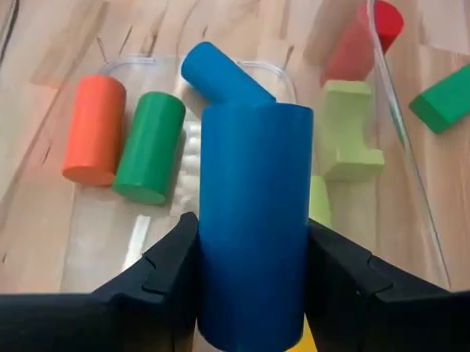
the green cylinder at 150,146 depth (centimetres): 17.9
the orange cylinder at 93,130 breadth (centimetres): 3.0
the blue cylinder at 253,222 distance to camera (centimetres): 7.6
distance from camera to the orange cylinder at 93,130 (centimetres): 18.0
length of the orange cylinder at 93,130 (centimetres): 6.7
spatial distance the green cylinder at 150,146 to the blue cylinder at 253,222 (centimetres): 11.6
